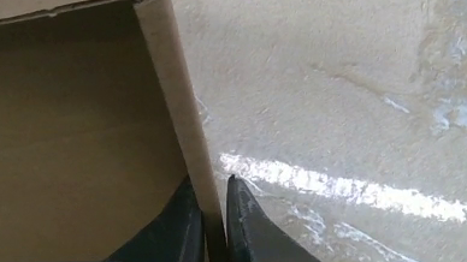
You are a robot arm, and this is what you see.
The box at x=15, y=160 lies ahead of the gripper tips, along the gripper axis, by 6 mm.
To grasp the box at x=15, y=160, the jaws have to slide left.
